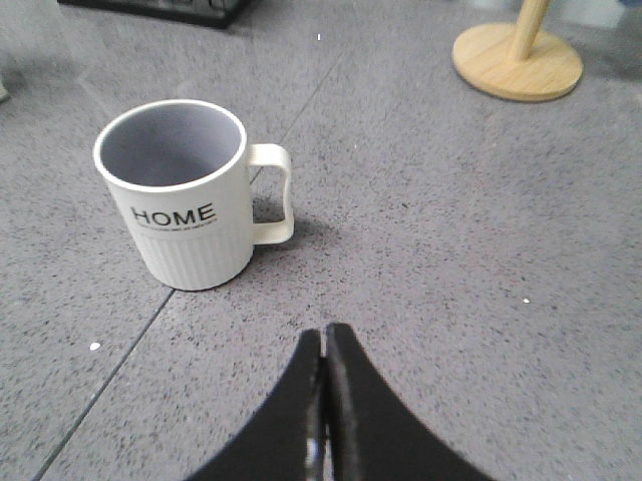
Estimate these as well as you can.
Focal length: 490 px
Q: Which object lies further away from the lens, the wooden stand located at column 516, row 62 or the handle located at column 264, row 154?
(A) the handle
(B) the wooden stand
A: B
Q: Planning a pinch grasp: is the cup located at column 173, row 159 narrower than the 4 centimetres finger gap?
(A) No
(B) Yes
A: A
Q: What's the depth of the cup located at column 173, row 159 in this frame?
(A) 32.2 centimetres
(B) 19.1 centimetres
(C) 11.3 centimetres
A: A
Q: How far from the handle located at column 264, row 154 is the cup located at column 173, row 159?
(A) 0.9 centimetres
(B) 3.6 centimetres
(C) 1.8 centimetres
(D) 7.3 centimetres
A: D
